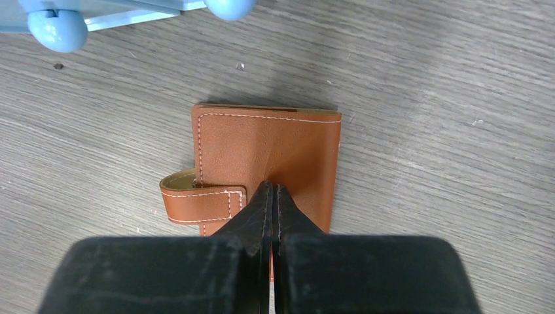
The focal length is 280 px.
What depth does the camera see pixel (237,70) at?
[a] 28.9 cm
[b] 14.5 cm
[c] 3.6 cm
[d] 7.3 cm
b
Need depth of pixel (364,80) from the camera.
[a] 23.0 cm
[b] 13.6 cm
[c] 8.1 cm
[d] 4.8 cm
b
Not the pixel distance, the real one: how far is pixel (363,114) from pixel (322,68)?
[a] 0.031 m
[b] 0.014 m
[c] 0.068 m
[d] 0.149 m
a
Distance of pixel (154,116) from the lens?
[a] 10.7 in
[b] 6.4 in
b
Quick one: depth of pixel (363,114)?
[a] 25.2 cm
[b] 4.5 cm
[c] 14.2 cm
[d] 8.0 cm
c
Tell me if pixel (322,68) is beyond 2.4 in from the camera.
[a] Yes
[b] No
a
